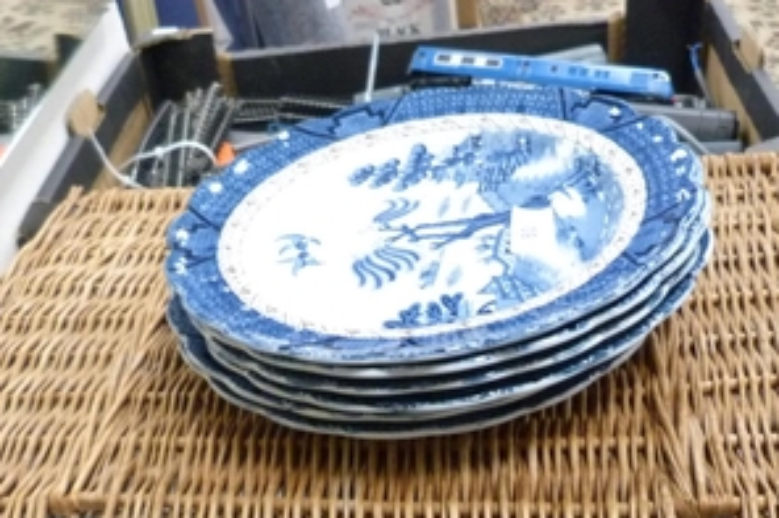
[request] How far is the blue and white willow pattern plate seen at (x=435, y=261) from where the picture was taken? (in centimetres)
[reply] 71.9 centimetres.
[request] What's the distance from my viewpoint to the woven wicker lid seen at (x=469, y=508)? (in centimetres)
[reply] 65.1 centimetres.
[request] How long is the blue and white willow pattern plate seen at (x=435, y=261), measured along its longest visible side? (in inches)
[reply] 10.0 inches.
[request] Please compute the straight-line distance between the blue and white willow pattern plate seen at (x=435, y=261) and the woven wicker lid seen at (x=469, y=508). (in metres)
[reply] 0.135 metres.
